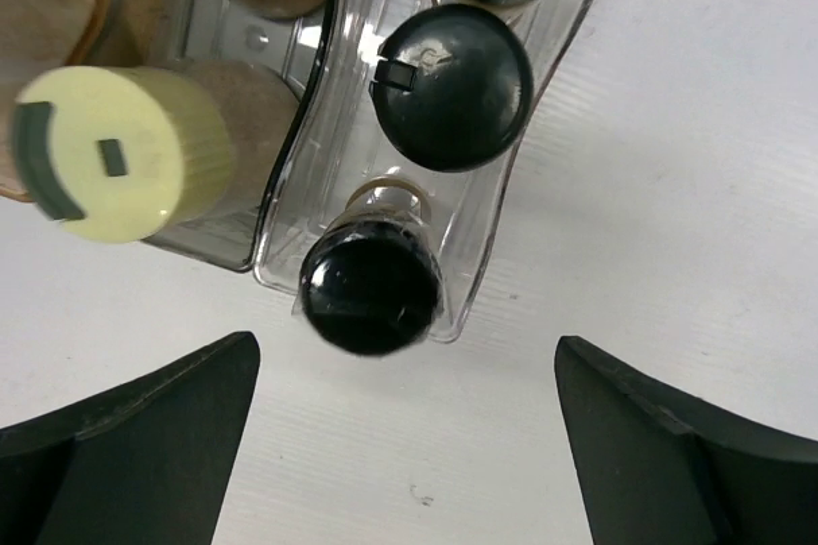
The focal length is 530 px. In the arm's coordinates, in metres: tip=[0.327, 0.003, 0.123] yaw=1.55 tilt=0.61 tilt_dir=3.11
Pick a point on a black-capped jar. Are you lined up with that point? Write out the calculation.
Black-capped jar: pixel (371, 290)
Where the gripper would land if lowered straight down: (413, 257)
Gap right in the picture ≈ -0.007 m
Gap up in the picture ≈ 0.021 m, after correcting for the viewing angle (in raw pixels, the point is below the landing spot)
Picture right, in the arm's axes = (cos(yaw), sin(yaw)) = (cos(1.55), sin(1.55)) = (0.021, 1.000)
Picture up, in the arm's axes = (-sin(yaw), cos(yaw)) = (-1.000, 0.021)
Move = gap right × picture right + gap up × picture up = -0.007 × (0.021, 1.000) + 0.021 × (-1.000, 0.021) = (-0.021, -0.007) m
New position = tip + move = (0.327, 0.003) + (-0.021, -0.007) = (0.306, -0.004) m
Length of the move = √((-0.021)² + (-0.007)²) = 0.022 m
Lined up (within 0.02 m)? 0.022 ≥ 0.02, so no
